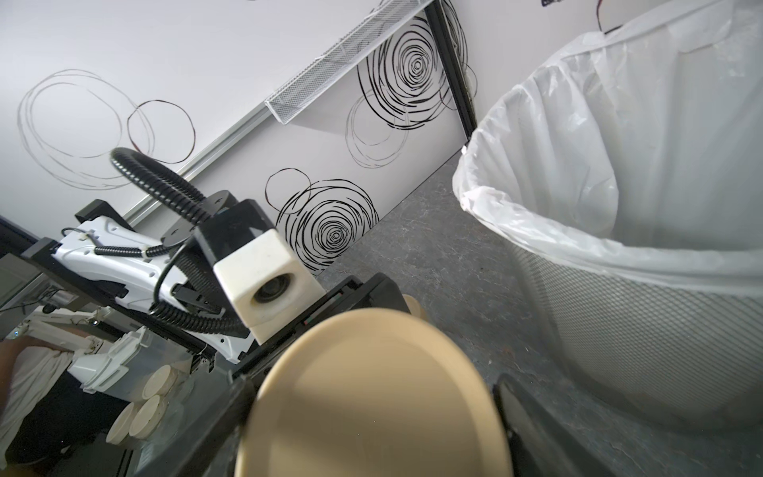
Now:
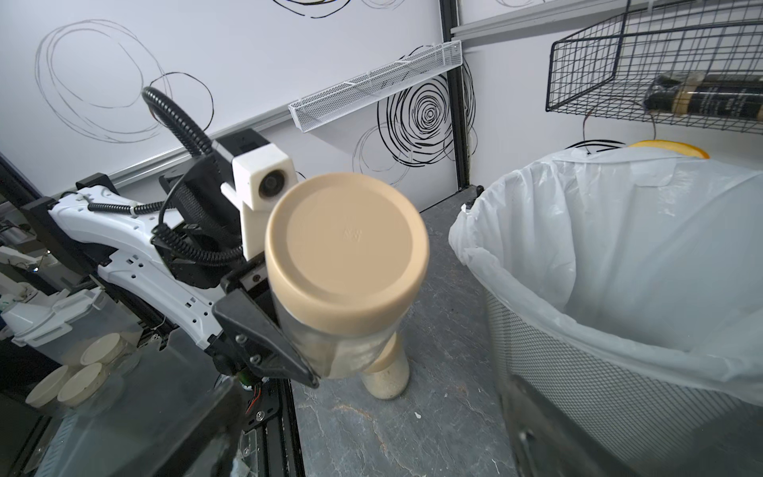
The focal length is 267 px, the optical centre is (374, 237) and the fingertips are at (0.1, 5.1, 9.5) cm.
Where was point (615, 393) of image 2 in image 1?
[699, 326]
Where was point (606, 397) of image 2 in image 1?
[686, 333]
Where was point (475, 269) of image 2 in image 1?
[479, 213]
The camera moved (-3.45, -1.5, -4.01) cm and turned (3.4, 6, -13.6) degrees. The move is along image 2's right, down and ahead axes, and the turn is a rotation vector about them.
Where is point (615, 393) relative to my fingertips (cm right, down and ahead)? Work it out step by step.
Match in image 1: (699, 326)
Lens distortion: small
With the camera's turn undone = (699, 326) rotated by (-3.4, -6, 13.6) degrees = (617, 399)
Disparity in y = 399 - 393 = 6 px, too small to triangulate
Depth: about 20.0 cm
Right of the camera: about 18.2 cm
Down from the camera: about 10.9 cm
From the fingertips = (right, down, depth) - fingertips = (18.2, 10.9, 20.0) - (0.1, 5.1, 9.5) = (18.1, 5.8, 10.5) cm
Would closing now pinch that exact spot? no
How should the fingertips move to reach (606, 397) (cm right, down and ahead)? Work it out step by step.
Match in image 1: (686, 333)
Lens distortion: small
With the camera's turn undone = (686, 333) rotated by (-3.4, -6, 13.6) degrees = (605, 403)
Disparity in y = 403 - 397 = 6 px, too small to triangulate
Depth: about 20.7 cm
Right of the camera: about 18.1 cm
Down from the camera: about 11.6 cm
From the fingertips = (right, down, depth) - fingertips = (18.1, 11.6, 20.7) - (0.1, 5.1, 9.5) = (18.0, 6.5, 11.2) cm
Would closing now pinch that exact spot? no
